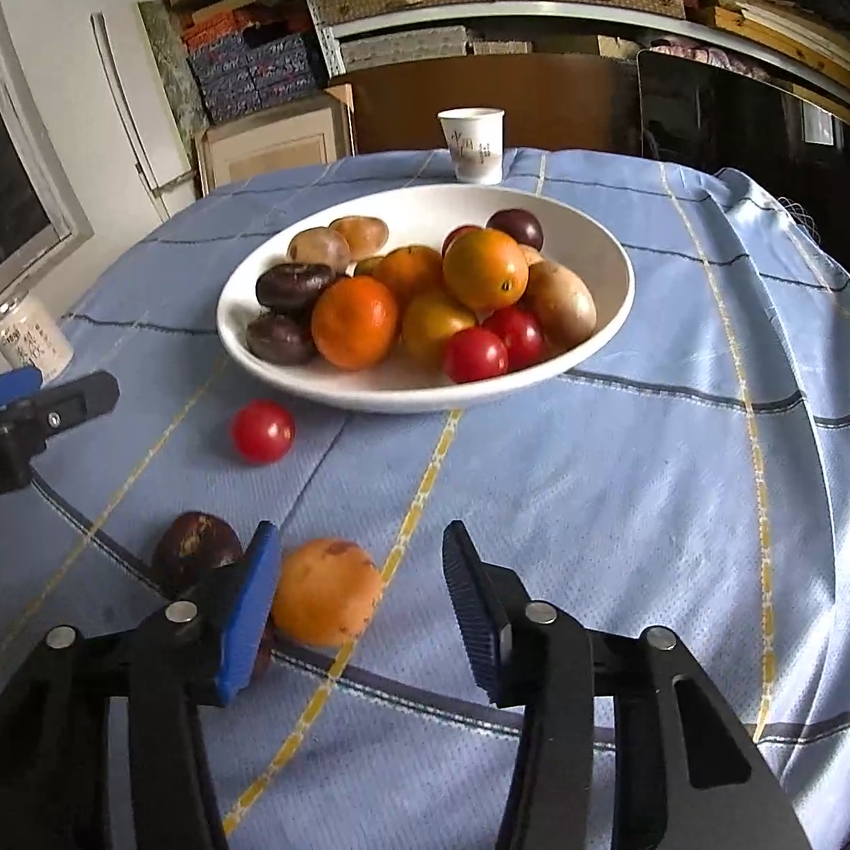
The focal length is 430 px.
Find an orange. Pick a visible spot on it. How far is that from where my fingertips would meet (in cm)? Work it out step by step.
Where the fingertips would meet: pixel (367, 541), depth ≈ 12.9 cm
Orange: pixel (354, 316), depth ≈ 19.3 cm
Ahead = object depth − fingertip depth = 19.3 − 12.9 = 6.4 cm
Right of the fingertips ≈ -0.5 cm
Down from the fingertips ≈ -8.7 cm
Total distance = √(ahead² + right² + down²) = √(6.4² + (-0.5)² + (-8.7)²) = 10.8 cm
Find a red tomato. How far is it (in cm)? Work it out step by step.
Pixel: (263, 429)
Opposite edges: (238, 450), (288, 413)
Size in the image = √((288 − 238)² + (450 − 413)²) = 62 px
Physical size ≈ 2.9 cm
Distance from the camera = focal length × physical size / size in the image = 430 × 2.9 / 62 = 20.1 cm
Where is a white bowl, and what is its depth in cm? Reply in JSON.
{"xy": [423, 214], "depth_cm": 32.1}
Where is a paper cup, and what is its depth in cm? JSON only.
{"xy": [473, 131], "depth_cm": 35.5}
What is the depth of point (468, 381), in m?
0.17
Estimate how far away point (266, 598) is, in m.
0.10
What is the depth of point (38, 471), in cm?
24.8
